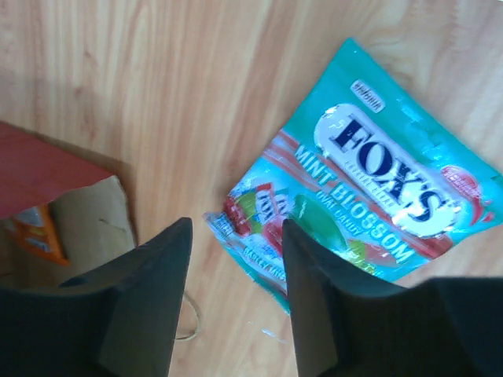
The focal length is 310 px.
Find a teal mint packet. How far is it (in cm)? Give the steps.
Position in the image: (362, 166)
Opposite edges: (276, 135), (420, 266)
Apparent size = sqrt((420 - 276)^2 + (266 - 135)^2) = 195 px
Physical size: about 12.8 cm
Distance = focal length * physical size / apparent size = 310 * 12.8 / 195 = 20.3 cm
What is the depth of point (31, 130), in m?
0.36
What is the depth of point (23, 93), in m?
0.34
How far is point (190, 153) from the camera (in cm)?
26.8
